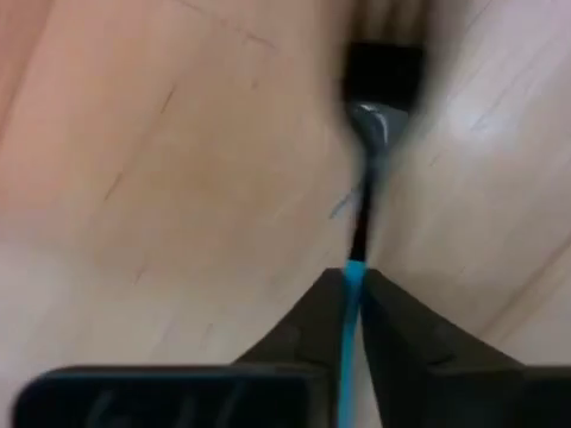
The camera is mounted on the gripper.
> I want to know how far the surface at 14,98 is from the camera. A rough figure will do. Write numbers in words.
eleven centimetres
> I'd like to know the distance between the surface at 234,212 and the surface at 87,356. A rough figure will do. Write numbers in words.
seven centimetres
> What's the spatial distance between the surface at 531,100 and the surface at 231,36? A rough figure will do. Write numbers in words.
seven centimetres
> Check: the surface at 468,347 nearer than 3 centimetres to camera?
no
